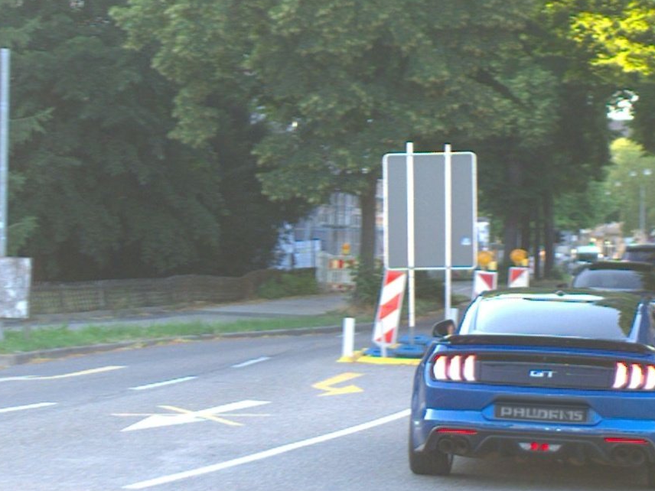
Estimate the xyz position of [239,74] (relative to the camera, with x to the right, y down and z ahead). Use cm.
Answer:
(-220, -425, 6574)

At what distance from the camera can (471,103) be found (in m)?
53.6

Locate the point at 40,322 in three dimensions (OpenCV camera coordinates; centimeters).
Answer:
(-413, 110, 3756)

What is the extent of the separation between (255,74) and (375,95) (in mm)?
12971

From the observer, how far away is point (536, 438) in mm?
16992

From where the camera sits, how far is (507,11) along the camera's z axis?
54.1 metres

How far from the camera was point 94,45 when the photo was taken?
63.1m

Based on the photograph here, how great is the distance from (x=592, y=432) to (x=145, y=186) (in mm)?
48734

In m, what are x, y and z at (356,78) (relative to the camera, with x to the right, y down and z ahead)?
(0.57, -3.35, 53.14)

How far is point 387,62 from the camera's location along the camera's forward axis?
5386cm

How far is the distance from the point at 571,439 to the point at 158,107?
46798 mm

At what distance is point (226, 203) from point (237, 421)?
42695mm

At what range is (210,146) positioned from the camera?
213ft

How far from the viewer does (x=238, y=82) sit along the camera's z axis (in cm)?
6575

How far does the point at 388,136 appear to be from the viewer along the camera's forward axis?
5343 centimetres

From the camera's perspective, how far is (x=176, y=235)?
65.5 meters

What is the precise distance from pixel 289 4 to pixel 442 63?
14.1 ft
